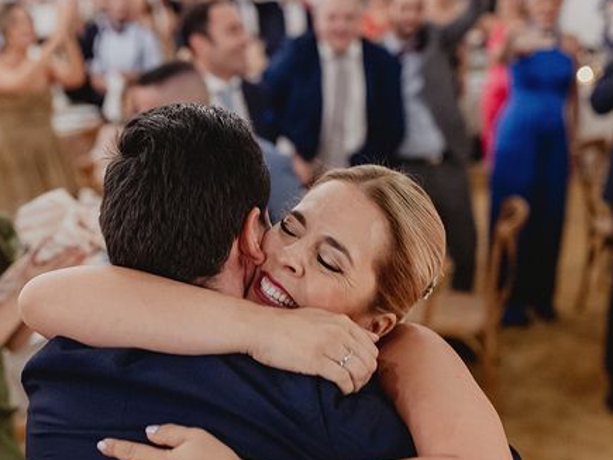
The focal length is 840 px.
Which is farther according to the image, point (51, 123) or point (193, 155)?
point (51, 123)

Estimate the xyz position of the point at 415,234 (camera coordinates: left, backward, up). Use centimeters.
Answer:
(-13, -100, -1)

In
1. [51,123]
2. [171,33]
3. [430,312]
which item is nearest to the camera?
[430,312]

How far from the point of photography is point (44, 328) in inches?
38.6

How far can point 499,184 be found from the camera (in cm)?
421

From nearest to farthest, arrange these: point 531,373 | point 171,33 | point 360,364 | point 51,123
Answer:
point 360,364, point 531,373, point 51,123, point 171,33

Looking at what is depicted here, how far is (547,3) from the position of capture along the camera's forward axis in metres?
3.96

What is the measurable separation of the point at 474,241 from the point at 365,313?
324cm

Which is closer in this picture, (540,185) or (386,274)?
(386,274)

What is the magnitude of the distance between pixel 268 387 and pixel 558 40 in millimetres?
3670

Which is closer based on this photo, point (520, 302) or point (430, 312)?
point (430, 312)

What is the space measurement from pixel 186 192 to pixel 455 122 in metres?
3.43

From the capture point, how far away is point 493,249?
3.04 metres

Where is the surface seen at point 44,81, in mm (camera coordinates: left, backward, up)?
(1517, -4781, 861)

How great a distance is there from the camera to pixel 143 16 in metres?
7.55

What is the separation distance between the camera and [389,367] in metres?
1.00

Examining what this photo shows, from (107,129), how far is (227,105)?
1055mm

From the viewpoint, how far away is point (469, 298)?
135 inches

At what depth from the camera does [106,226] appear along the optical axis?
36.5 inches

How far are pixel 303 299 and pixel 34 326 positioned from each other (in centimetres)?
33

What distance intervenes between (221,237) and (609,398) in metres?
2.92

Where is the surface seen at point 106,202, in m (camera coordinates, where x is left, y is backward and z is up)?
(0.22, -0.92, 0.03)

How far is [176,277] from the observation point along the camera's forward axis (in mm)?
942
